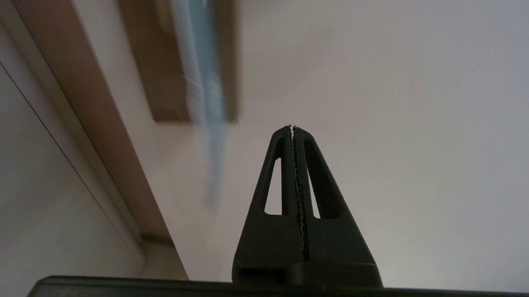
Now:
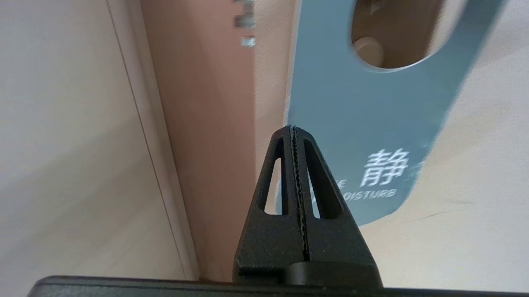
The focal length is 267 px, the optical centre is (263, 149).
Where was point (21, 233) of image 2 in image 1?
out of view
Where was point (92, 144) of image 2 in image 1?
out of view
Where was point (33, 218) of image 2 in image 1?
out of view
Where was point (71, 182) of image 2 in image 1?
out of view
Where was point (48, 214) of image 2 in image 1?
out of view
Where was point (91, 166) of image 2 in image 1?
out of view
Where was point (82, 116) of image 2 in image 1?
out of view
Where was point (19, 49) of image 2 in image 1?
out of view
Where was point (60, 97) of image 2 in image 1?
out of view
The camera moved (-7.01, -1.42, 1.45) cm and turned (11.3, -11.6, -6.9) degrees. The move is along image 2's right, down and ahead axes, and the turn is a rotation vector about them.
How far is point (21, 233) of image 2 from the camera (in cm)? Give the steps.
In image 1: out of view, so can't triangulate
Estimated depth ≈ 33.0 cm
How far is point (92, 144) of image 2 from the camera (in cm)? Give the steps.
In image 1: out of view, so can't triangulate
Estimated depth ≈ 37.8 cm
